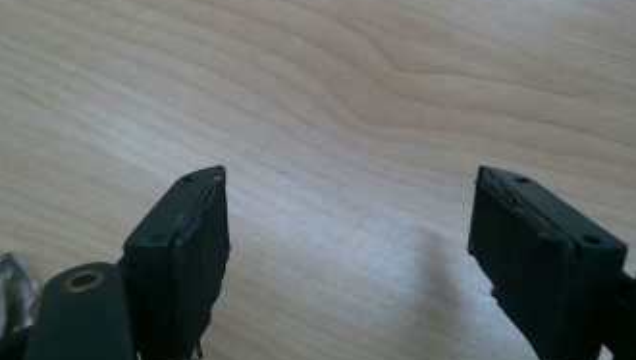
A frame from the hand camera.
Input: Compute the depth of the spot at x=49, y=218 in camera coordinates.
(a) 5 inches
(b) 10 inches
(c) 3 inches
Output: a
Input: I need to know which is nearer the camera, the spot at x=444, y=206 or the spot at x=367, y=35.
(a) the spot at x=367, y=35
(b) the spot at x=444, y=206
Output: b
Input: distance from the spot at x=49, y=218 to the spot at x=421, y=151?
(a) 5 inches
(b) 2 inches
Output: a
